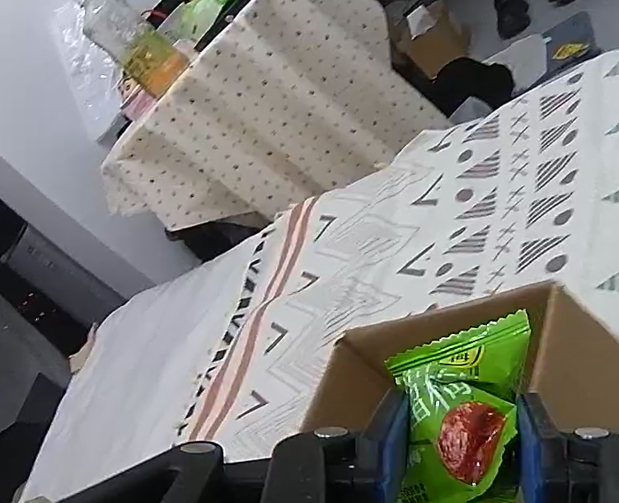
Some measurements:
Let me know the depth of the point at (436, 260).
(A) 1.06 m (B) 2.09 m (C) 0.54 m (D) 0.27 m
(C) 0.54 m
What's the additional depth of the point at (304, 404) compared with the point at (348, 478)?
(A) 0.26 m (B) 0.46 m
(B) 0.46 m
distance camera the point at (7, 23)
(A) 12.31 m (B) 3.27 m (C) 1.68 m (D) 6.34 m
(C) 1.68 m
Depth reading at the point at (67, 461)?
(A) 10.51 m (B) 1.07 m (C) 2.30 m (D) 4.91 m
(B) 1.07 m
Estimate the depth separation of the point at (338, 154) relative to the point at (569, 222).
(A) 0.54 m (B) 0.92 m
(A) 0.54 m
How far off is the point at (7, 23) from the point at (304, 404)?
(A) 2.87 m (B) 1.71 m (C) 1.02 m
(B) 1.71 m
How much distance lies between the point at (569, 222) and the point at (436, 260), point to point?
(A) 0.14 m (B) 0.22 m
(A) 0.14 m
